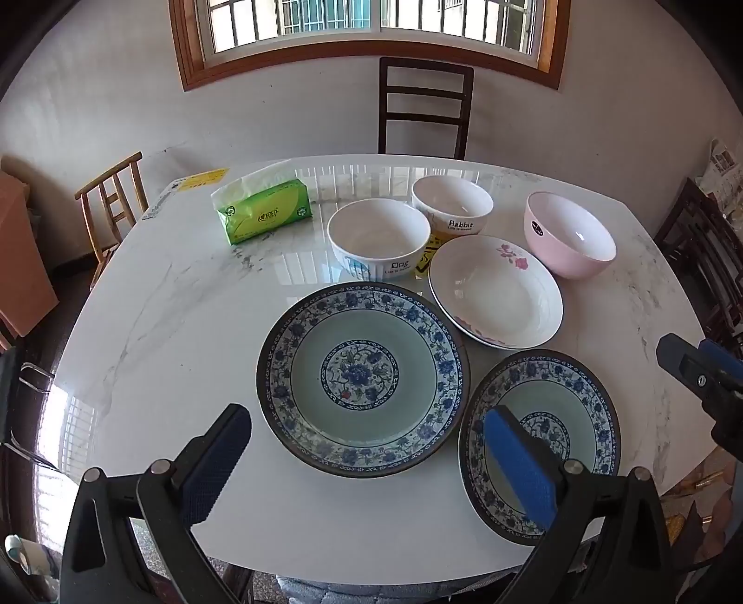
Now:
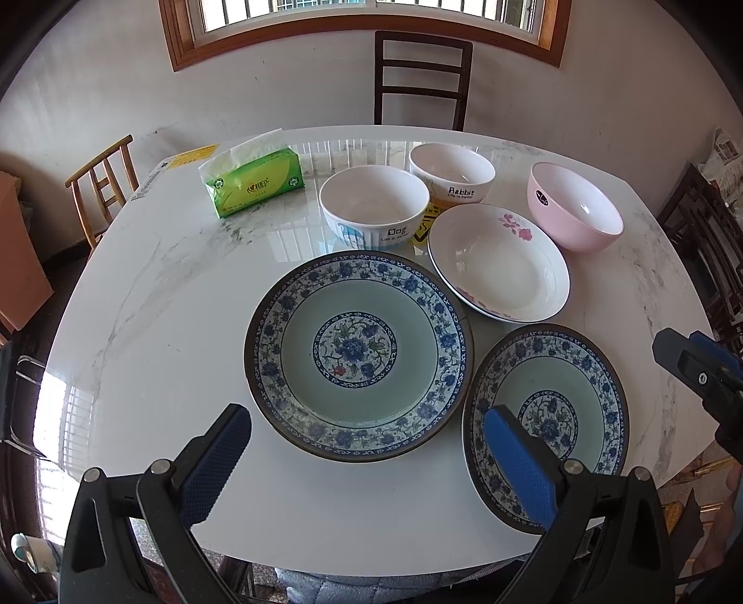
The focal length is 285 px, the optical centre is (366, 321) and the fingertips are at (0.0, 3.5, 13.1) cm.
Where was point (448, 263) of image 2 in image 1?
[448, 293]
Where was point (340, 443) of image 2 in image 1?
[345, 460]
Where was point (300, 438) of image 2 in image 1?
[308, 455]
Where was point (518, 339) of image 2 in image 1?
[513, 365]
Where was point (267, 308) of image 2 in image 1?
[278, 334]
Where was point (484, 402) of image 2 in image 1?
[479, 423]
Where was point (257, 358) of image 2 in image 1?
[268, 381]
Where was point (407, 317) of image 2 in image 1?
[408, 344]
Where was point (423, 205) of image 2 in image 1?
[425, 239]
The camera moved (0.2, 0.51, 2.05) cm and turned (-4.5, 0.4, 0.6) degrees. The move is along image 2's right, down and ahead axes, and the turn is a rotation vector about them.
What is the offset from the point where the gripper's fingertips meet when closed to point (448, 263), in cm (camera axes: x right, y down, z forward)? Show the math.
Same point in image 1: (448, 293)
Lens distortion: small
With the camera's turn undone = (448, 293) rotated by (4.5, -0.4, -0.6) degrees = (446, 269)
Disparity in y = 269 − 263 = 6 px, too small to triangulate
Depth ≈ 29.6 cm
Right of the camera ≈ 8.9 cm
Down from the camera ≈ -6.3 cm
From the fingertips = (right, down, depth) − fingertips = (8.9, -6.3, 29.6) − (0.0, 3.5, 13.1) = (8.9, -9.8, 16.5) cm
Between the fingers? no
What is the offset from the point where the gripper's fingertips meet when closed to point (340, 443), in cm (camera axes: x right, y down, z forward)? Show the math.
Same point in image 1: (345, 460)
Lens distortion: small
With the camera's turn undone = (345, 460) rotated by (4.5, -0.4, -0.6) degrees = (345, 434)
Disparity in y = 434 − 443 = -9 px, too small to triangulate
Depth ≈ 20.2 cm
Right of the camera ≈ -2.0 cm
Down from the camera ≈ 9.3 cm
From the fingertips = (right, down, depth) − fingertips = (-2.0, 9.3, 20.2) − (0.0, 3.5, 13.1) = (-2.0, 5.8, 7.1) cm
Between the fingers? no
